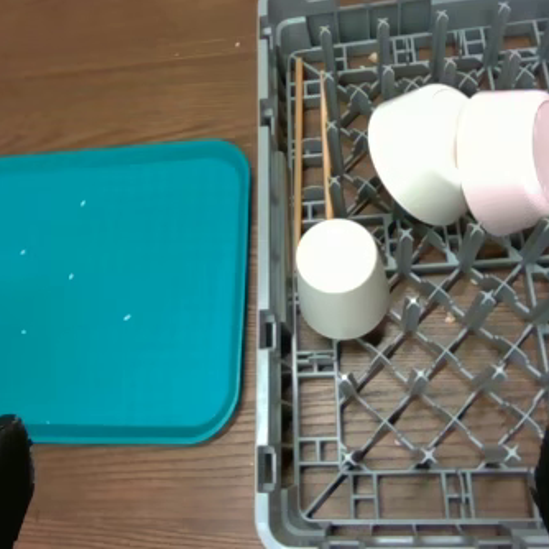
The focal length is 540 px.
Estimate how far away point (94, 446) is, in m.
0.482
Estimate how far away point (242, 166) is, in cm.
55.3
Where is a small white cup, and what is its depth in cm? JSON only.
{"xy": [344, 285], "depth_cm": 36.1}
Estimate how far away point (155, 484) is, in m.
0.461
